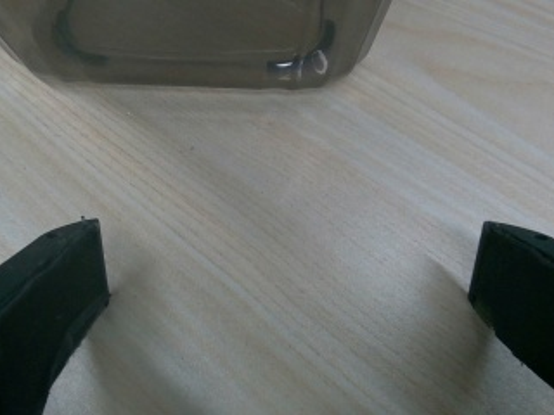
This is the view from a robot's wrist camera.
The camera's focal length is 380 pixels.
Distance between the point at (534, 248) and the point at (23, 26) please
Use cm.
17.6cm.
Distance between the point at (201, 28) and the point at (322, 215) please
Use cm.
8.8cm.
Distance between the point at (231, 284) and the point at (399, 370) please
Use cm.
4.6cm.
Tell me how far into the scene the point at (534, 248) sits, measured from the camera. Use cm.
7.2cm.
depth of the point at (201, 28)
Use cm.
14.2cm.
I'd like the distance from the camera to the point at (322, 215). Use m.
0.110m.
